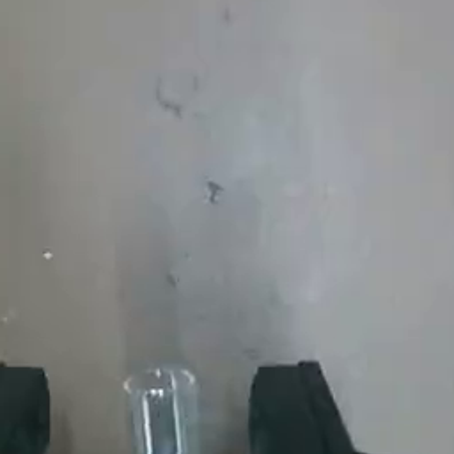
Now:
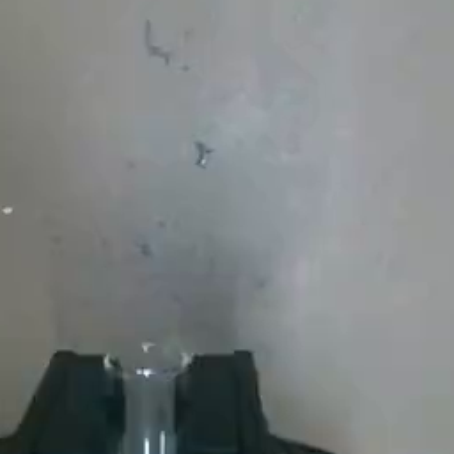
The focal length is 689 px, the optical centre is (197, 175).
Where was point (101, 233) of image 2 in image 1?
[131, 270]
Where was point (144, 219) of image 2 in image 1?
[168, 254]
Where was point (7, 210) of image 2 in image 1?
[46, 256]
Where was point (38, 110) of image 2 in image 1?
[66, 166]
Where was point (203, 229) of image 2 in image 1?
[221, 260]
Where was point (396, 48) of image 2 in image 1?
[382, 82]
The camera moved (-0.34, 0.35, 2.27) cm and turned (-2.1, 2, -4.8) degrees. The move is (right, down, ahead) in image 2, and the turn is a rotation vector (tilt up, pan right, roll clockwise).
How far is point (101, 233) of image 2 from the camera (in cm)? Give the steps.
Same point in image 1: (131, 270)
Lens distortion: small
Without the rotation = (131, 270) rotated by (2.1, -2, 4.8) degrees = (100, 238)
Disparity in y = 238 − 233 = 5 px, too small to triangulate
Estimated depth ≈ 19.5 cm
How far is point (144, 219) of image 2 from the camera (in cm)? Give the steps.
Same point in image 1: (168, 254)
Lens distortion: small
Without the rotation = (168, 254) rotated by (2.1, -2, 4.8) degrees = (139, 225)
Disparity in y = 225 − 219 = 6 px, too small to triangulate
Estimated depth ≈ 19.6 cm
